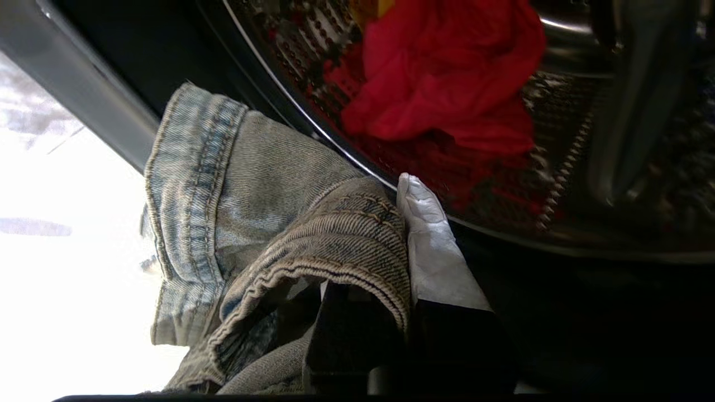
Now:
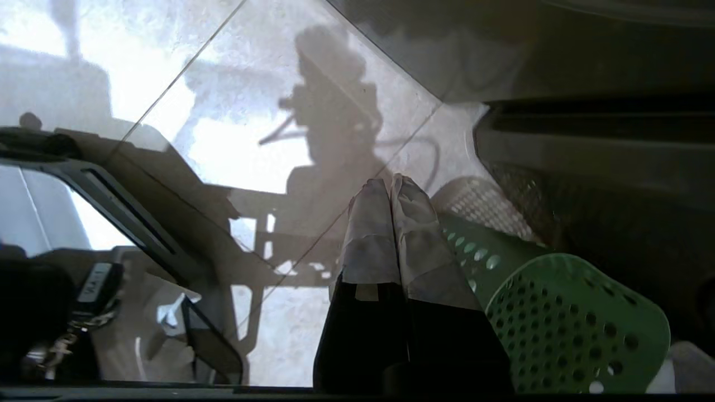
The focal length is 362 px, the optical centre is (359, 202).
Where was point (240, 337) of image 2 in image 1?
out of view
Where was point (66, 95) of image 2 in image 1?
out of view
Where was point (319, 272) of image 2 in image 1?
out of view
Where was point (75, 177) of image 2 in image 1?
out of view
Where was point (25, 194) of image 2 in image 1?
out of view
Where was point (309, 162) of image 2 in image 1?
out of view
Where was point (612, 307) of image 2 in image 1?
out of view
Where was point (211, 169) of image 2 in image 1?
out of view
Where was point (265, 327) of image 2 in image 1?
out of view
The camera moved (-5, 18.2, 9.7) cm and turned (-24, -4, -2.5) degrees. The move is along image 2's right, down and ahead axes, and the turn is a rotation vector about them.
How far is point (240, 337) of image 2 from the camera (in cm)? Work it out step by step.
Match in image 1: out of view, so can't triangulate
Estimated depth ≈ 66.5 cm
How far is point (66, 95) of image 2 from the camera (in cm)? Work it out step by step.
Match in image 1: out of view, so can't triangulate
Estimated depth ≈ 51.9 cm
